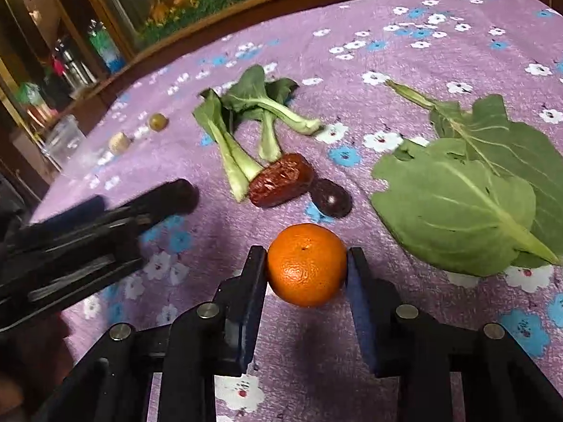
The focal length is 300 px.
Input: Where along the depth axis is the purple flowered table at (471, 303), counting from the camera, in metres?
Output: 0.111 metres
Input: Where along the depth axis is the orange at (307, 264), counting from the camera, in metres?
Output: 0.106 metres
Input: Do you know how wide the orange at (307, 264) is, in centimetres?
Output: 3.1 centimetres
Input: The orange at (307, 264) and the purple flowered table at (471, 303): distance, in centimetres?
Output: 7.9 centimetres
